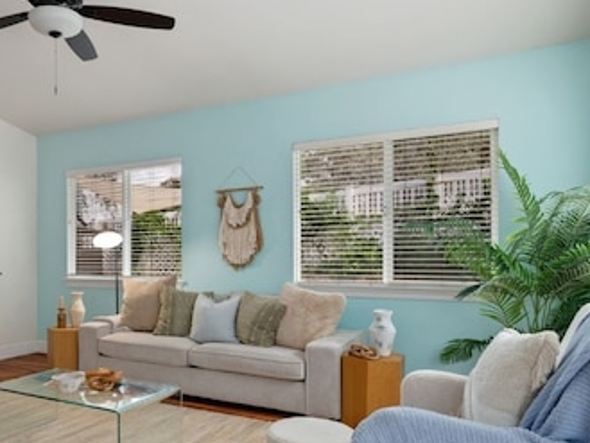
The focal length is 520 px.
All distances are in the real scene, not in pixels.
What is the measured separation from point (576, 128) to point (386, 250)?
4.86ft

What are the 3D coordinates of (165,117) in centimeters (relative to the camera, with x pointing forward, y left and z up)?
(520, 131, 104)

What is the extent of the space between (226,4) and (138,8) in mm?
618

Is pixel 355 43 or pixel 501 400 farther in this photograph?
pixel 355 43

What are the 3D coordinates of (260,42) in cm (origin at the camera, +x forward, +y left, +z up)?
(404, 28, 133)

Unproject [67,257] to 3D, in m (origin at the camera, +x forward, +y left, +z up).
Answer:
(5.58, 2.58, -0.40)

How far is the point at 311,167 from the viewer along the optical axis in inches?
185

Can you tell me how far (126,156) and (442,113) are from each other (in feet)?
9.94

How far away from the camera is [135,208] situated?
534cm

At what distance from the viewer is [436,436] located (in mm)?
1715

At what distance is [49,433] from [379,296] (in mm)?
2685

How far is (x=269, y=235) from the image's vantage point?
15.5 ft

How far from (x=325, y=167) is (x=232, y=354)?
179cm

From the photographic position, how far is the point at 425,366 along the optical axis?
4.22 m

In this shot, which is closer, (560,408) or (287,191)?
(560,408)

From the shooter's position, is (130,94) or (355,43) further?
(130,94)

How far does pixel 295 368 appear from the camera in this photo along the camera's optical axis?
3672 millimetres

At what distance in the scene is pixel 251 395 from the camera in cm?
382

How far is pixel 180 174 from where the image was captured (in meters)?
5.12

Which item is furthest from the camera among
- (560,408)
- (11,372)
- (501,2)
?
(11,372)

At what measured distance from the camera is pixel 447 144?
4291 mm

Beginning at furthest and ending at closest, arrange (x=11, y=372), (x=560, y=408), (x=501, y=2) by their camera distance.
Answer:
(x=11, y=372), (x=501, y=2), (x=560, y=408)

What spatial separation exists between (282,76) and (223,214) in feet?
4.30
